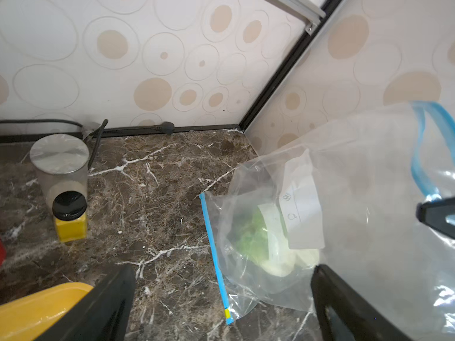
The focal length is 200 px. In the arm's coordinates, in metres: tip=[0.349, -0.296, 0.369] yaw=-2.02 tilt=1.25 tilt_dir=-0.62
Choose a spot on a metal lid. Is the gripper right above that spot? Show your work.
Metal lid: at (59, 152)
Spot straight below the gripper: (123, 333)
Gap right in the image ≈ -0.166 m
Gap up in the image ≈ 0.184 m
Image right, in the arm's axes = (cos(yaw), sin(yaw)) = (cos(-2.02), sin(-2.02)) = (-0.434, -0.901)
Image up, in the arm's axes = (-sin(yaw), cos(yaw)) = (0.901, -0.434)
Move = gap right × image right + gap up × image up = -0.166 × (-0.434, -0.901) + 0.184 × (0.901, -0.434) = (0.238, 0.070) m
New position = tip + move = (0.349, -0.296) + (0.238, 0.070) = (0.587, -0.226) m
Length of the move = √(0.238² + 0.070²) = 0.248 m
Lined up (within 0.02 m)? 0.248 ≥ 0.02, so no
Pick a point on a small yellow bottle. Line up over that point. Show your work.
Small yellow bottle: at (69, 203)
Spot straight below the gripper: (123, 333)
Gap right in the image ≈ -0.135 m
Gap up in the image ≈ 0.138 m
Image right, in the arm's axes = (cos(yaw), sin(yaw)) = (cos(-2.02), sin(-2.02)) = (-0.434, -0.901)
Image up, in the arm's axes = (-sin(yaw), cos(yaw)) = (0.901, -0.434)
Move = gap right × image right + gap up × image up = -0.135 × (-0.434, -0.901) + 0.138 × (0.901, -0.434) = (0.183, 0.062) m
New position = tip + move = (0.349, -0.296) + (0.183, 0.062) = (0.532, -0.234) m
Length of the move = √(0.183² + 0.062²) = 0.193 m
Lined up before the move (within 0.02 m)? 0.193 ≥ 0.02, so no
